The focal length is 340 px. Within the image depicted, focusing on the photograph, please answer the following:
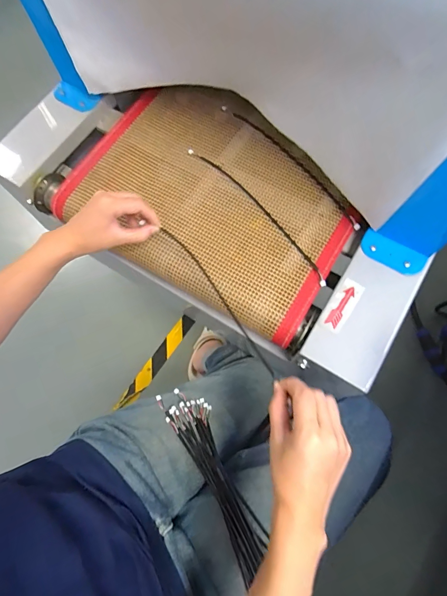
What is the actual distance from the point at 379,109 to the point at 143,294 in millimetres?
923

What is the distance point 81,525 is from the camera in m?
0.328

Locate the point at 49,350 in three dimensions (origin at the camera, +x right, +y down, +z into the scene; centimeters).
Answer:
(-56.7, 17.1, 111.6)

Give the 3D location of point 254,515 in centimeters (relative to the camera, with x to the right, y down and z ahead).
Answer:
(3.7, 26.4, 41.5)

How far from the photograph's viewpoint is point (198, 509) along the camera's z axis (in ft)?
1.454

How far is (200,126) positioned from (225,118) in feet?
0.141

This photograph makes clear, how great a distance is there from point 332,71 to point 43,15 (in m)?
0.405

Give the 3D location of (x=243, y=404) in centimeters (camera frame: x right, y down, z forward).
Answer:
(3.0, 16.2, 52.1)

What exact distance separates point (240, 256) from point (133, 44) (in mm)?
295

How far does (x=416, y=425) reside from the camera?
87.5 cm

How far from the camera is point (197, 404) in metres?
0.493

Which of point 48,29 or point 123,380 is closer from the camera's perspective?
point 48,29

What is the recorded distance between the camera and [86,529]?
1.075ft

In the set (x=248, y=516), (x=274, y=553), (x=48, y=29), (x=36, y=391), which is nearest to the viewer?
(x=274, y=553)

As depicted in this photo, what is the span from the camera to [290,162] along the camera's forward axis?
49.9 centimetres

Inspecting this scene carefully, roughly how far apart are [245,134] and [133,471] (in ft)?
1.609

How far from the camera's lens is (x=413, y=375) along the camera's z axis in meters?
0.904

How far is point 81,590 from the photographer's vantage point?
27.7 cm

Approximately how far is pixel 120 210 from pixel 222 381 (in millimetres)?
297

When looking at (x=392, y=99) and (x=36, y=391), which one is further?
(x=36, y=391)

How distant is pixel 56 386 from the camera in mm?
1126

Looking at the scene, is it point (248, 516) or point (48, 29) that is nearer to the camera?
point (248, 516)

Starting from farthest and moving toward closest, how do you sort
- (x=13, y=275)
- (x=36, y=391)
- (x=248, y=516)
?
(x=36, y=391)
(x=248, y=516)
(x=13, y=275)
